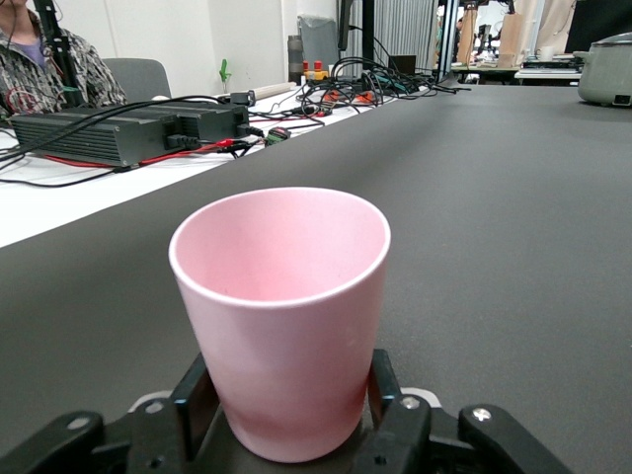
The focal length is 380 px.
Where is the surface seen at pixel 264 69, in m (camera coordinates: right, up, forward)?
(-0.376, 1.172, 2.605)

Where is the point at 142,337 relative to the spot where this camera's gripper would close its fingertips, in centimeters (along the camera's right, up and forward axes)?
(-8.4, 1.1, 3.8)

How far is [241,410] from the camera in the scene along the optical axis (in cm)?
12.6

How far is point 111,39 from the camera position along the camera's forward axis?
2042 millimetres

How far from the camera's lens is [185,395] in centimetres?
12.6

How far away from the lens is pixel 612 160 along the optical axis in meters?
0.496

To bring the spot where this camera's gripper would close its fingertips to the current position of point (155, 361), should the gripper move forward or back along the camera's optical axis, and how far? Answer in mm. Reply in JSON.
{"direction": "forward", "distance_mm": 21}

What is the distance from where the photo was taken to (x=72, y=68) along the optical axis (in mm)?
927

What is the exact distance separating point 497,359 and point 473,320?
30mm

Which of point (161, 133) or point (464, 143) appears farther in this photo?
point (464, 143)

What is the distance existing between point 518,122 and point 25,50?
60.52 inches

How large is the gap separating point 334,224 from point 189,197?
292 mm

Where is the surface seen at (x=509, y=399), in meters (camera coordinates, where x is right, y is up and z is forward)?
(0.081, -0.068, 0.162)

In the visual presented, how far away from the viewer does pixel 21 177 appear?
0.504 meters

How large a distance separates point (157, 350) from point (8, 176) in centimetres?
47.7

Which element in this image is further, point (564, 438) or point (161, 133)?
point (161, 133)

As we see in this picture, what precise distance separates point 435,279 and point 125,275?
0.209 meters

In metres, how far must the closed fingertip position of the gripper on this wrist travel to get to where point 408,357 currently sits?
0.058

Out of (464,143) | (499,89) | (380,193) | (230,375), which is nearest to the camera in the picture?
(230,375)

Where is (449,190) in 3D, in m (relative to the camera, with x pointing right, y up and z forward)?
(0.138, 0.054, 0.404)

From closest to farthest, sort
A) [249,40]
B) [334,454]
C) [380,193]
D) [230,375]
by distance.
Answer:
[230,375]
[334,454]
[380,193]
[249,40]

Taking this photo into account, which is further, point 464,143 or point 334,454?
point 464,143

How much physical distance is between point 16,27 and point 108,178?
4.019ft

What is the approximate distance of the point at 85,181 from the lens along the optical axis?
1.575 feet

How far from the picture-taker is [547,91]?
1.278m

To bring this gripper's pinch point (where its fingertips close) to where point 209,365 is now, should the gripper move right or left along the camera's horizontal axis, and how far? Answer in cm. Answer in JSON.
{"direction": "left", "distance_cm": 2.5}

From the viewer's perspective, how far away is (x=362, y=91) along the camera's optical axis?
1.180m
